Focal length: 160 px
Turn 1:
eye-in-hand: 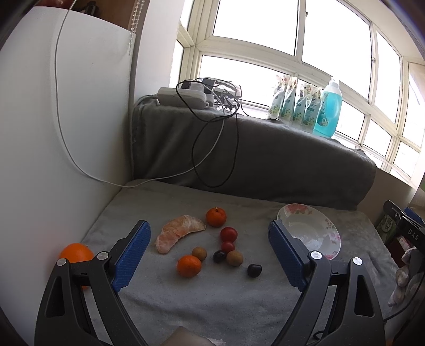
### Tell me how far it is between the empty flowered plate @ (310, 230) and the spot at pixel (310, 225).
16mm

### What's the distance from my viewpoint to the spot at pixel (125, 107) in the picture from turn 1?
329mm

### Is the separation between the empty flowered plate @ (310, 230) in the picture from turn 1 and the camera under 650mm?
Yes

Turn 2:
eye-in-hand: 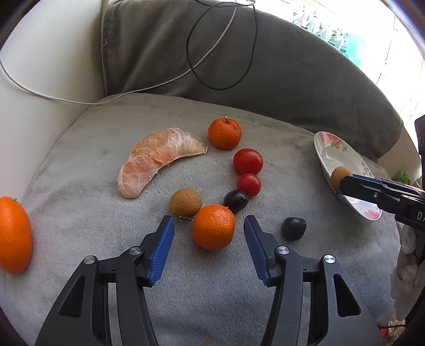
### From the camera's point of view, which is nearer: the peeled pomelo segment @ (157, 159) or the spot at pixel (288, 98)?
The peeled pomelo segment @ (157, 159)

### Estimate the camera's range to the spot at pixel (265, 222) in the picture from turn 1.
350mm

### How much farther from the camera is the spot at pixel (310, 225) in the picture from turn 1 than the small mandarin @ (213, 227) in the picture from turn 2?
237mm

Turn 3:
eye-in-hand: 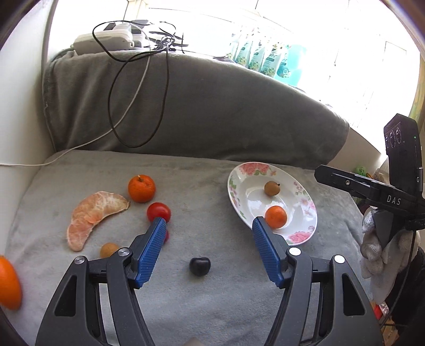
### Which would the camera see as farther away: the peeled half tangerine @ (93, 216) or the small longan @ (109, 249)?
The peeled half tangerine

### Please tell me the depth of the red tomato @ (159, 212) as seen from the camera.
195mm

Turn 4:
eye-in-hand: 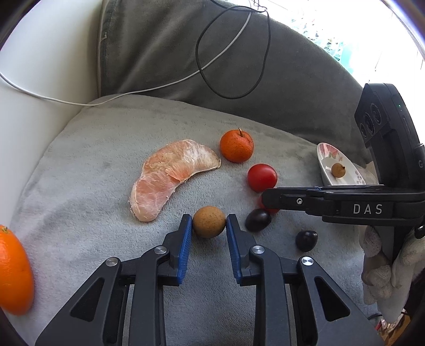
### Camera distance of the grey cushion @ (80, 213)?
105mm

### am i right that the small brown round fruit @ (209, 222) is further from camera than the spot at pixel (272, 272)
Yes

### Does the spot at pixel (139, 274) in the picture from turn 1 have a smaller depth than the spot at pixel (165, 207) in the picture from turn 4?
No

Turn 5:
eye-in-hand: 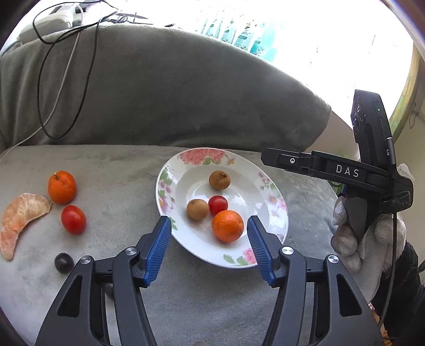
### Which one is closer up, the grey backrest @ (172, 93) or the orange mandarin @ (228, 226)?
The orange mandarin

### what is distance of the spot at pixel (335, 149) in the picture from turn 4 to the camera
260mm

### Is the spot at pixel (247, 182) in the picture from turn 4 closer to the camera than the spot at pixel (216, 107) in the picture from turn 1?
Yes

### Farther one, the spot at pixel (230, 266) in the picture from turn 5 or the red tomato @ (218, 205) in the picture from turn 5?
The red tomato @ (218, 205) in the picture from turn 5

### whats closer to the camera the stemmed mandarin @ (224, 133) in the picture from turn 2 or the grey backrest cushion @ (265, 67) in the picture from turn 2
The stemmed mandarin

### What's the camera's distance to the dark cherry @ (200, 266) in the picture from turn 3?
163mm

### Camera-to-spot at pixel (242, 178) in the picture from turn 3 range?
288mm

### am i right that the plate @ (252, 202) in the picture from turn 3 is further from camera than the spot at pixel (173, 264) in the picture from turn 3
Yes

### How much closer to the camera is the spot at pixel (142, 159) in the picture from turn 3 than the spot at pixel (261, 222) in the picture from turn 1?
63mm

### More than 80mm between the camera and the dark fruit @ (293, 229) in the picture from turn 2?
Yes

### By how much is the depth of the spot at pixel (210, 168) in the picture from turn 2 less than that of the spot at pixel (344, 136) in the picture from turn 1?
836mm

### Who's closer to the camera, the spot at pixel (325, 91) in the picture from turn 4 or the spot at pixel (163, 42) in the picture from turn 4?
The spot at pixel (163, 42) in the picture from turn 4

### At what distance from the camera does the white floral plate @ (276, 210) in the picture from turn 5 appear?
217mm

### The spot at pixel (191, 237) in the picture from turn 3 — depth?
204mm

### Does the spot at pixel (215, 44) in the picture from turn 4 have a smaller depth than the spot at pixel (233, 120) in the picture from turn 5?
Yes

